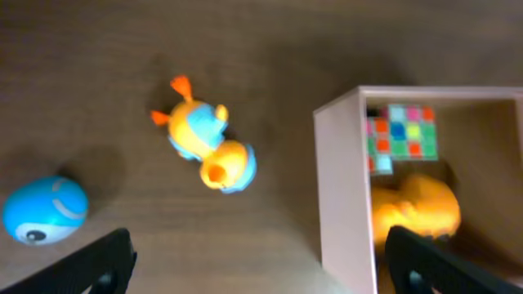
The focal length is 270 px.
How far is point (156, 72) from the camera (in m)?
0.30
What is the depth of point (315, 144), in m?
0.32
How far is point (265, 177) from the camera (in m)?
0.31
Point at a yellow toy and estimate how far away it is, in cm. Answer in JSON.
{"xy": [420, 207], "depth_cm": 26.8}
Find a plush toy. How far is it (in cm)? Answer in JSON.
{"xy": [194, 122], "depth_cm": 24.7}
